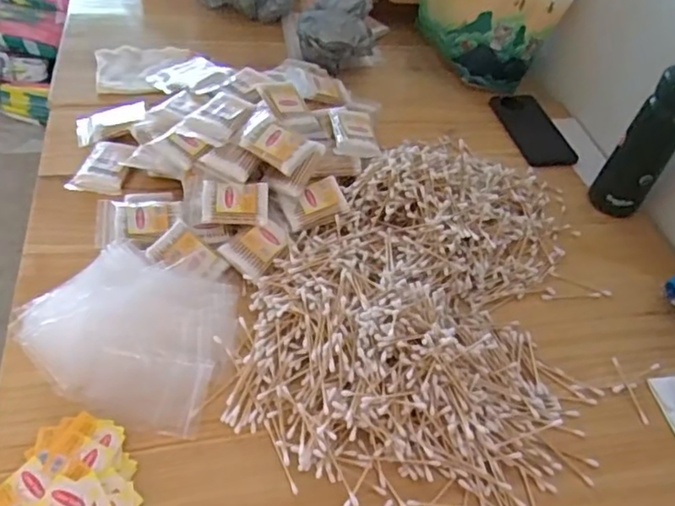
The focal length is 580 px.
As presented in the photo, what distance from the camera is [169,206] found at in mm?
627

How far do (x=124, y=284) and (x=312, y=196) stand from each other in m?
0.23

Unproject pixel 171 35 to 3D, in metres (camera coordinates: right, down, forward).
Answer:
(-0.356, -0.466, 1.224)

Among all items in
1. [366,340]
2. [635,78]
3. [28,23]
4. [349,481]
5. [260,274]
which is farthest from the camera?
[28,23]

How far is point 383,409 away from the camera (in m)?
0.51

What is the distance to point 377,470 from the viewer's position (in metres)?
0.49

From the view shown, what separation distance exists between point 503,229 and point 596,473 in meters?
0.27

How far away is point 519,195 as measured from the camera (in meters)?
0.72

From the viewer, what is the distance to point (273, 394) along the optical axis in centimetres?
52.3

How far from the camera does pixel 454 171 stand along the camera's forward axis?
2.220 ft

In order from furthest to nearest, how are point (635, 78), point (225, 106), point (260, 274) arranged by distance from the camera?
point (635, 78), point (225, 106), point (260, 274)

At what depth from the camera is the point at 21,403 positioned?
0.49m

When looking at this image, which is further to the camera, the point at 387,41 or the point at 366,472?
the point at 387,41

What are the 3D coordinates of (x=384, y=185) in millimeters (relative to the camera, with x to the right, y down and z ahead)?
(54, -77, 662)

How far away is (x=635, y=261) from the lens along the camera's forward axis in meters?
0.68

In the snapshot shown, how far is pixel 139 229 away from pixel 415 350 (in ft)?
1.02

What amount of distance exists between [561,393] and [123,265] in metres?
0.44

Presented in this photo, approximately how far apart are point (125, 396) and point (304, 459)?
16.7 cm

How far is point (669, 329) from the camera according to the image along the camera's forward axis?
0.62 meters

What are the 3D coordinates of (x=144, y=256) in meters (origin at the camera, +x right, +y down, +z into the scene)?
(-0.194, 0.003, 0.578)

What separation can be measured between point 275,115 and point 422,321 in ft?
1.00

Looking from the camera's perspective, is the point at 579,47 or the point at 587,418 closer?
the point at 587,418

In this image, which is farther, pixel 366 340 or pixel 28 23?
pixel 28 23
